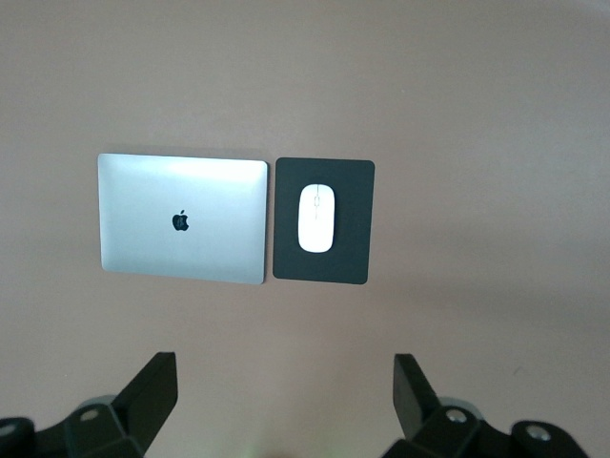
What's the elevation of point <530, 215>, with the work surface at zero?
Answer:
0.0 cm
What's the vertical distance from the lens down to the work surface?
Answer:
61.9 cm
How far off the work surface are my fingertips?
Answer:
46.8 cm
